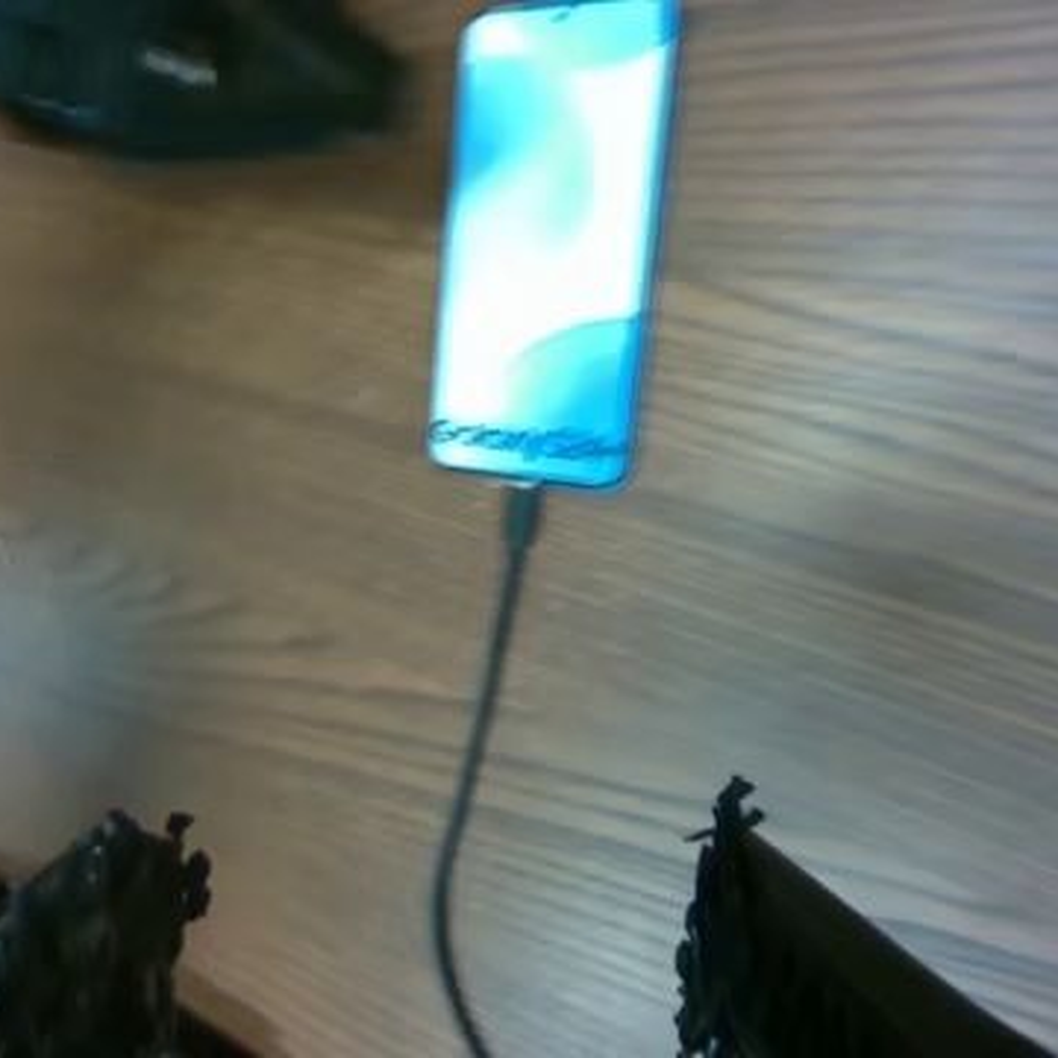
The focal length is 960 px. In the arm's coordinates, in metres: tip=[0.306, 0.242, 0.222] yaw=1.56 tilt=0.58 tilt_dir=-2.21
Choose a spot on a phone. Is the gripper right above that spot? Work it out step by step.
Phone: pixel (565, 63)
Where the gripper would land: (795, 569)
Error right in the picture ≈ -0.077 m
Error up in the picture ≈ 0.164 m
Picture right, in the arm's axes = (cos(yaw), sin(yaw)) = (cos(1.56), sin(1.56)) = (0.011, 1.000)
Picture up, in the arm's axes = (-sin(yaw), cos(yaw)) = (-1.000, 0.011)
Move = error right × picture right + error up × picture up = -0.077 × (0.011, 1.000) + 0.164 × (-1.000, 0.011) = (-0.165, -0.075) m
Target = tip + move = (0.306, 0.242) + (-0.165, -0.075) = (0.141, 0.167) m
Distance to move = √((-0.165)² + (-0.075)²) = 0.181 m
Lined up (within 0.02 m)? 0.181 ≥ 0.02, so no
